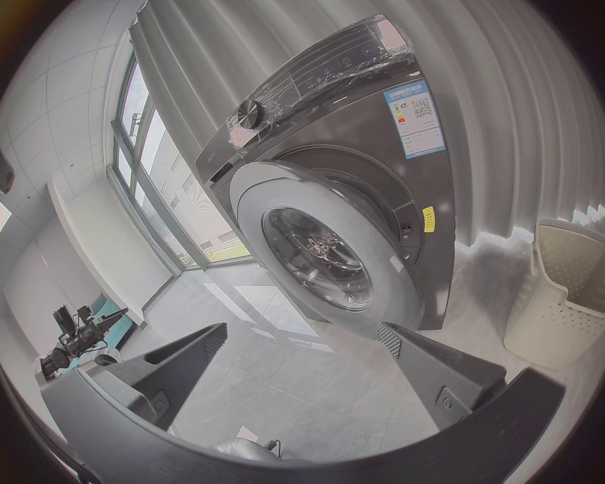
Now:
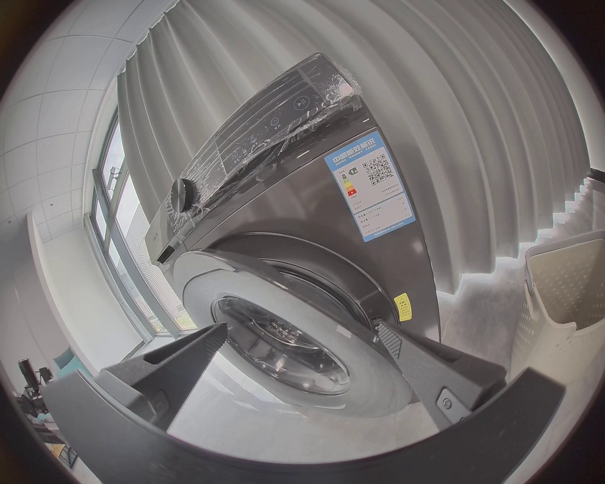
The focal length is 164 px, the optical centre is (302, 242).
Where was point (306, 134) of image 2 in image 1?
[371, 74]
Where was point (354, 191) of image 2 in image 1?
[402, 119]
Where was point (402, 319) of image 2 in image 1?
[426, 230]
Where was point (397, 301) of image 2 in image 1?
[424, 212]
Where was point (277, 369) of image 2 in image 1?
[309, 278]
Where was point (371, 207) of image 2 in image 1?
[414, 133]
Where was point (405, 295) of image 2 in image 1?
[431, 208]
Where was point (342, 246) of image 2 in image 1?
[389, 160]
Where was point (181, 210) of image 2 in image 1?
[251, 126]
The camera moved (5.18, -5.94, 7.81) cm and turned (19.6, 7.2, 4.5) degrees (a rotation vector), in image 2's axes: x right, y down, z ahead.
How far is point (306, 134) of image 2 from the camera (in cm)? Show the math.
Match in image 1: (371, 74)
Lens distortion: too large to triangulate
Depth by eye ≈ 16.1 cm
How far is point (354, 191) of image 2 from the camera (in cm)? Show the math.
Match in image 1: (402, 119)
Lens distortion: too large to triangulate
Depth by eye ≈ 17.3 cm
